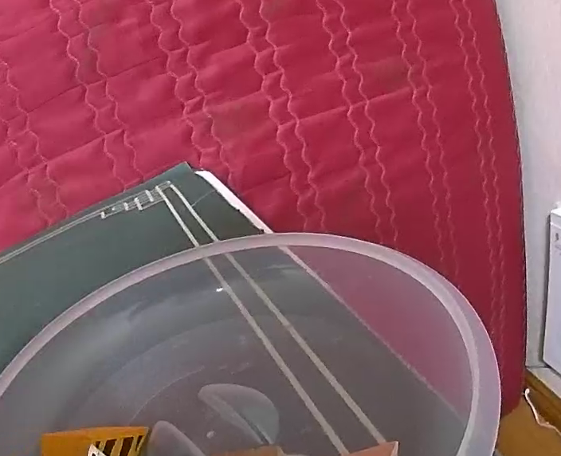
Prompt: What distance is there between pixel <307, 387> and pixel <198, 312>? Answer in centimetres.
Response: About 8.9cm

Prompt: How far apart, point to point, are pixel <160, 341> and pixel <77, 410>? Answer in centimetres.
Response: About 5.9cm

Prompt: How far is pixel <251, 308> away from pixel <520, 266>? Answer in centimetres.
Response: About 72.7cm

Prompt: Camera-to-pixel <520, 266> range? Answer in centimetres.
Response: About 83.2cm

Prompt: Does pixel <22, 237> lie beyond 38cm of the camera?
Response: Yes

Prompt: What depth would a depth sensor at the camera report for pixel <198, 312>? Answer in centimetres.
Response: About 27.0cm

